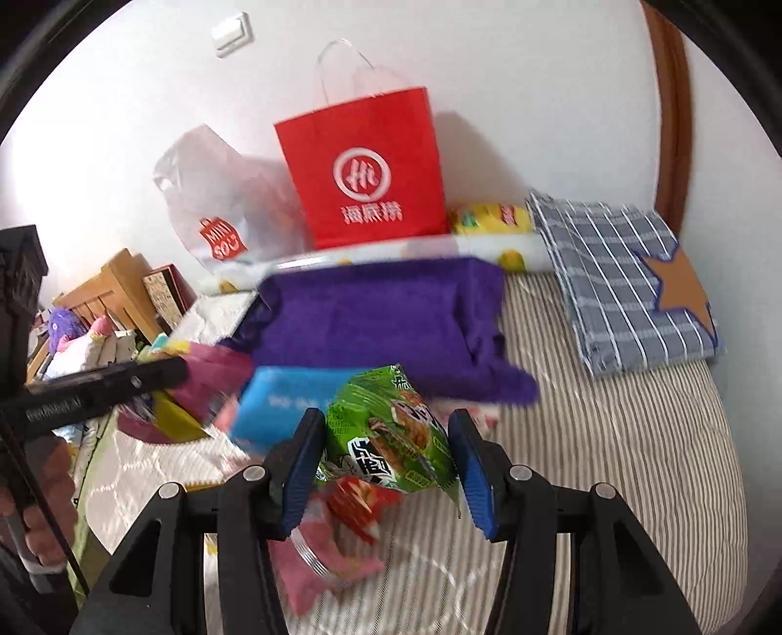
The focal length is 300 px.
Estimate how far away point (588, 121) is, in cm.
33.0
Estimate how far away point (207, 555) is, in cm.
20.2
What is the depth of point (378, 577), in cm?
18.5
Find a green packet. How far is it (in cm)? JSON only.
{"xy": [384, 437], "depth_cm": 9.4}
